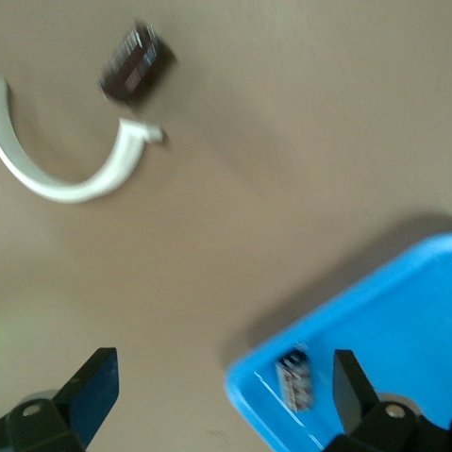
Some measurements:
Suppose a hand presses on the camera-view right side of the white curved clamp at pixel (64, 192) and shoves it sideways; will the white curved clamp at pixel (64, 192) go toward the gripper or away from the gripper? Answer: away from the gripper
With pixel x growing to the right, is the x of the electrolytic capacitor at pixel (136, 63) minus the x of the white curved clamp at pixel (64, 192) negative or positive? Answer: positive
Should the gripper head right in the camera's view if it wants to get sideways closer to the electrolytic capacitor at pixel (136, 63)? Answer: no
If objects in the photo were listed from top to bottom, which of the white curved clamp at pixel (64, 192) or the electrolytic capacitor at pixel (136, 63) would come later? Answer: the white curved clamp
